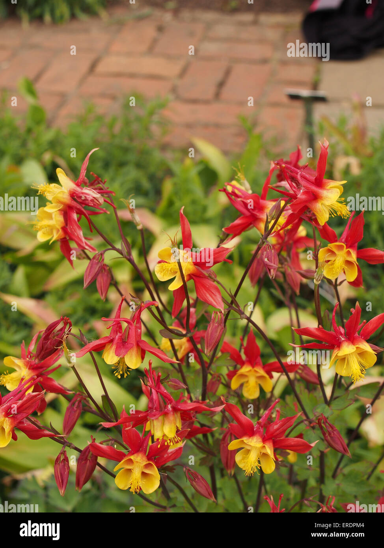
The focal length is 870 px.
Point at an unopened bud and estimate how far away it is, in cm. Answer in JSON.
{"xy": [85, 466], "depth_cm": 45.6}
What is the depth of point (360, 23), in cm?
107.2
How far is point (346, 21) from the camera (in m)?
1.07
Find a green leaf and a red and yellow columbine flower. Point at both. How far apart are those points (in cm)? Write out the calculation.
Green leaf: at (213, 159), depth ≈ 80.2 cm
Red and yellow columbine flower: at (164, 412), depth ≈ 43.6 cm
Offset in the image plane ≈ 17.8 cm
Depth offset = 80.2 - 43.6 = 36.6 cm
Distance = sqrt(offset in the image plane^2 + depth offset^2) = sqrt(17.8^2 + 36.6^2) = 40.7 cm
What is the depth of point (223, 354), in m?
0.48
